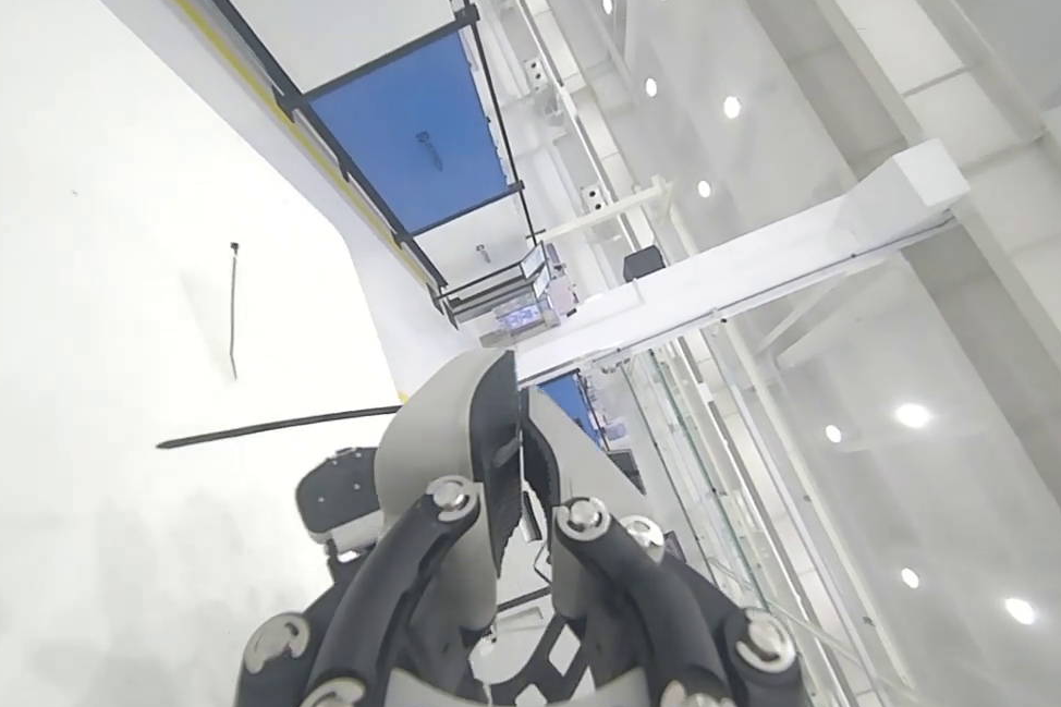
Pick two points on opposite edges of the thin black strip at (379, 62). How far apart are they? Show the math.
Real size ~ 82.1 cm
Opposite edges: (307, 102), (476, 11)
Apparent size = sqrt((476 - 307)**2 + (102 - 11)**2) = 192 px
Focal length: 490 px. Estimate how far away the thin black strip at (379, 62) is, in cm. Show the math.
Distance = focal length * real size / apparent size = 490 * 82.1 / 192 = 209.5 cm
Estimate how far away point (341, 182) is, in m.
2.53
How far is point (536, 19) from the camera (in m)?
5.31
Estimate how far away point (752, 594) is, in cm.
482.4
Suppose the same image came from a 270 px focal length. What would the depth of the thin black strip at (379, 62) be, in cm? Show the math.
Distance = focal length * real size / apparent size = 270 * 82.1 / 192 = 115.5 cm
